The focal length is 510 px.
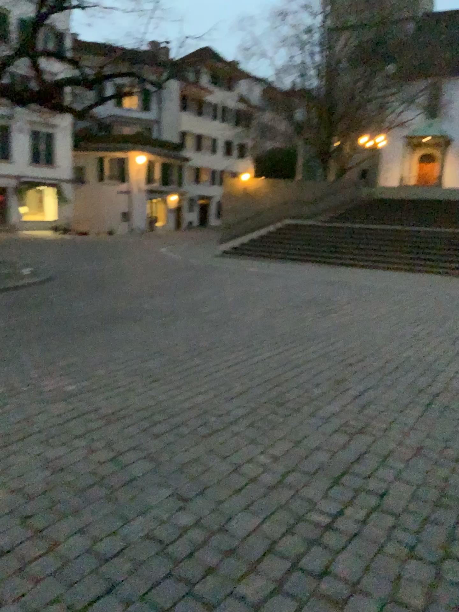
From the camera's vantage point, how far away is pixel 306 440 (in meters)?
3.22

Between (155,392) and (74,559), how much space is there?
206 centimetres

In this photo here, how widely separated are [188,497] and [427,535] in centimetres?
110

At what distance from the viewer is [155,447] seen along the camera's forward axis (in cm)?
304

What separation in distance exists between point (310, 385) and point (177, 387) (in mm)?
1138

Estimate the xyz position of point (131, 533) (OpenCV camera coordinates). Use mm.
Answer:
(-416, 1002, 2189)

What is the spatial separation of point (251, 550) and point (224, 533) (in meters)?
0.15

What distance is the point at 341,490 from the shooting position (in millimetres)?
2613

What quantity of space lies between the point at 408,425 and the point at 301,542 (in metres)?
1.65

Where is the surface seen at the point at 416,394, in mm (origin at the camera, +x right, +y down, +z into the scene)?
(1537, 780, 4188)

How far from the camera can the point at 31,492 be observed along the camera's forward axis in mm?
2492

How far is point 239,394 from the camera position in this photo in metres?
4.06

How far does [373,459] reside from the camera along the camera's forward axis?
9.80ft

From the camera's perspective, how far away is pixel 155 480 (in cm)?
264

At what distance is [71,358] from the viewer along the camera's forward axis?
16.0 feet

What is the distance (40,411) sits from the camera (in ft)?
11.6

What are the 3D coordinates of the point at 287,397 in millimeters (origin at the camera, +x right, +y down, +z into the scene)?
(460, 770, 4031)

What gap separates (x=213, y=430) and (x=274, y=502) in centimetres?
92
